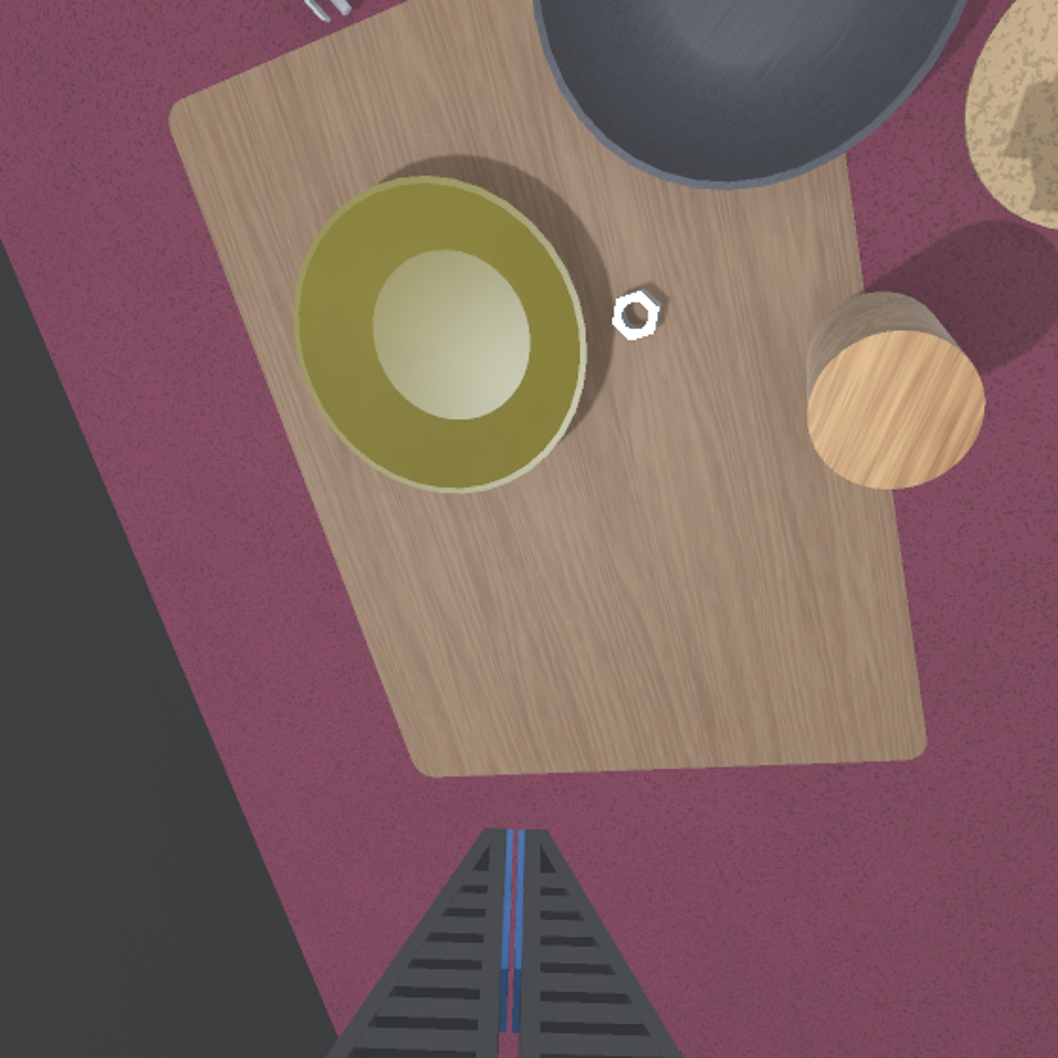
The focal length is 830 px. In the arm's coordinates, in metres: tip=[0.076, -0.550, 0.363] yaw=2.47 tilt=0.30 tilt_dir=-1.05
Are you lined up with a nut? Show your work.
Nut: pixel (622, 318)
Spot straight below the gripper: (703, 402)
Offset right in the picture ~ -0.040 m
Offset up in the picture ~ 0.037 m
Picture right, in the arm's axes = (cos(yaw), sin(yaw)) = (cos(2.47), sin(2.47)) = (-0.783, 0.622)
Picture up, in the arm's axes = (-sin(yaw), cos(yaw)) = (-0.622, -0.783)
Move = offset right * picture right + offset up * picture up = -0.040 * (-0.783, 0.622) + 0.037 * (-0.622, -0.783) = (0.008, -0.054) m
Target = tip + move = (0.076, -0.550) + (0.008, -0.054) = (0.084, -0.604) m
Distance to move = sqrt(0.008**2 + (-0.054)**2) = 0.055 m
Lined up (within 0.02 m)? 0.055 >= 0.02, so no
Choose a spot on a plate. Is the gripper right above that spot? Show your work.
Plate: pixel (439, 335)
Spot straight below the gripper: (703, 402)
Offset right in the picture ~ -0.131 m
Offset up in the picture ~ 0.021 m
Picture right, in the arm's axes = (cos(yaw), sin(yaw)) = (cos(2.47), sin(2.47)) = (-0.783, 0.622)
Picture up, in the arm's axes = (-sin(yaw), cos(yaw)) = (-0.622, -0.783)
Move = offset right * picture right + offset up * picture up = -0.131 * (-0.783, 0.622) + 0.021 * (-0.622, -0.783) = (0.090, -0.098) m
Target = tip + move = (0.076, -0.550) + (0.090, -0.098) = (0.166, -0.648) m
Distance to move = sqrt(0.090**2 + (-0.098)**2) = 0.133 m
Lined up (within 0.02 m)? 0.133 >= 0.02, so no
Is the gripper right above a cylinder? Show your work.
Cylinder: pixel (890, 393)
Spot straight below the gripper: (703, 402)
Offset right in the picture ~ 0.069 m
Offset up in the picture ~ 0.034 m
Picture right, in the arm's axes = (cos(yaw), sin(yaw)) = (cos(2.47), sin(2.47)) = (-0.783, 0.622)
Picture up, in the arm's axes = (-sin(yaw), cos(yaw)) = (-0.622, -0.783)
Move = offset right * picture right + offset up * picture up = 0.069 * (-0.783, 0.622) + 0.034 * (-0.622, -0.783) = (-0.075, 0.016) m
Target = tip + move = (0.076, -0.550) + (-0.075, 0.016) = (0.001, -0.534) m
Distance to move = sqrt((-0.075)**2 + 0.016**2) = 0.077 m
Lined up (within 0.02 m)? 0.077 >= 0.02, so no
